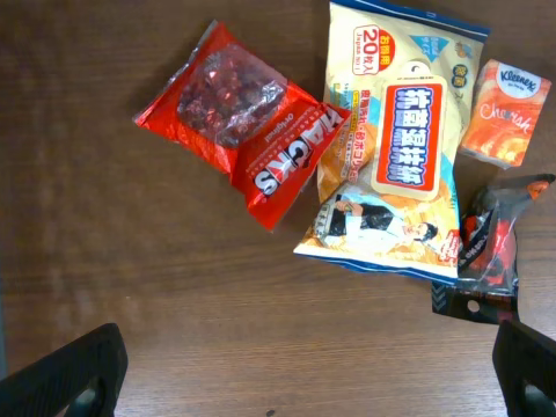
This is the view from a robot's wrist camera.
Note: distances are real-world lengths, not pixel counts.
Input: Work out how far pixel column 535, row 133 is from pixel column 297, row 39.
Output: 22.7 centimetres
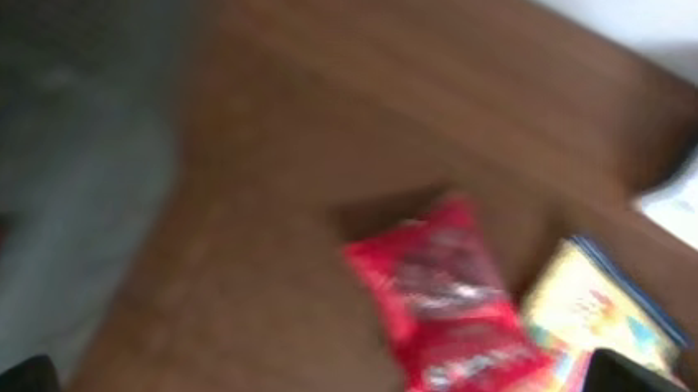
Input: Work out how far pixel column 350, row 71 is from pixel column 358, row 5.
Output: 6.1 centimetres
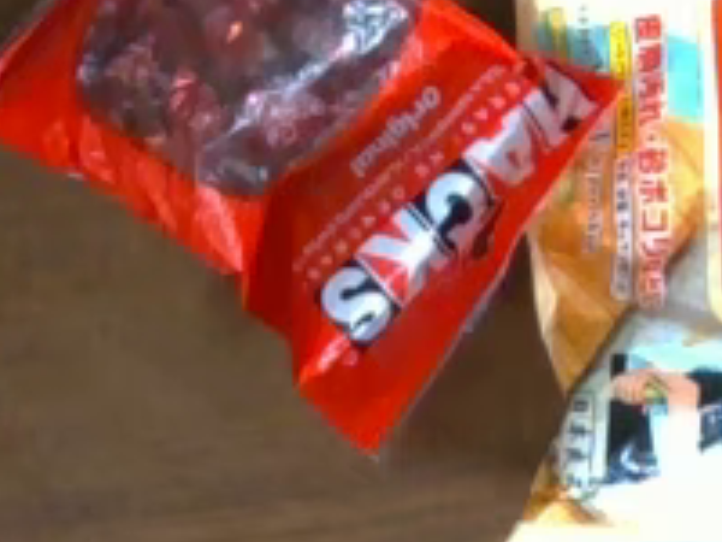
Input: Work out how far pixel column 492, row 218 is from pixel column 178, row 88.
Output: 8.8 centimetres
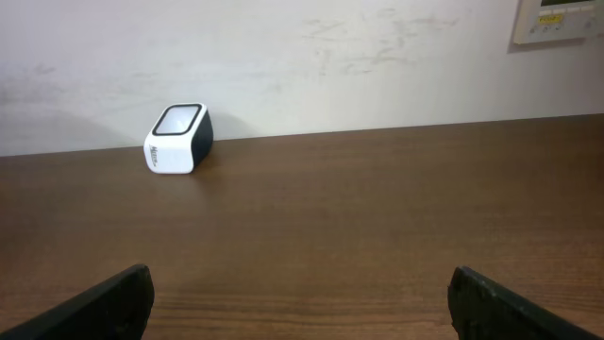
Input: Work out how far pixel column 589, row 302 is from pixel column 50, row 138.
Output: 91.8 centimetres
